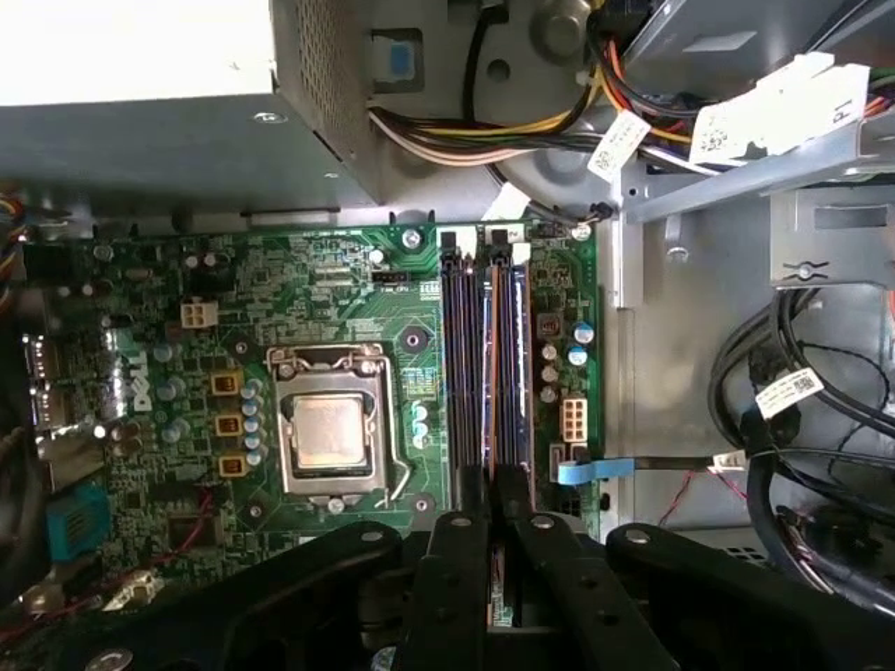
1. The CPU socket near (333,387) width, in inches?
2.0
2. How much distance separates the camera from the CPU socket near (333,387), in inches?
9.4
